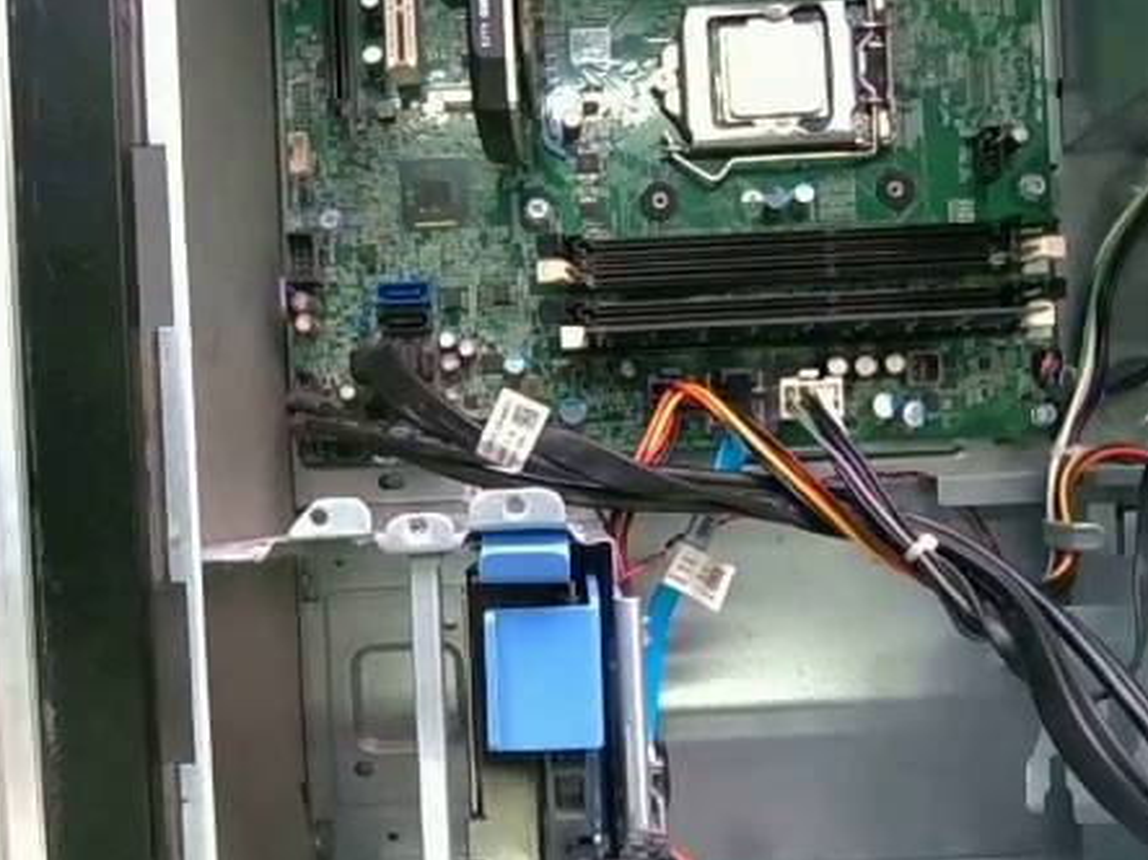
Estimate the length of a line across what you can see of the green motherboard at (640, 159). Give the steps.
Physical span ≈ 24.6 cm
Edges: (286, 159), (1050, 159)
Span in the image = 1050 - 286 = 764 px
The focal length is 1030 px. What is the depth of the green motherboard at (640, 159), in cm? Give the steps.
Depth = focal length · physical span / span in the image = 1030 · 24.6 / 764 = 33.2 cm
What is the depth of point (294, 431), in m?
0.31
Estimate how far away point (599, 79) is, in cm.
32.9
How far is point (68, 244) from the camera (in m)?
0.17
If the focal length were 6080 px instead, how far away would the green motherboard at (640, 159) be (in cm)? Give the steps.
Depth = focal length · physical span / span in the image = 6080 · 24.6 / 764 = 195.8 cm
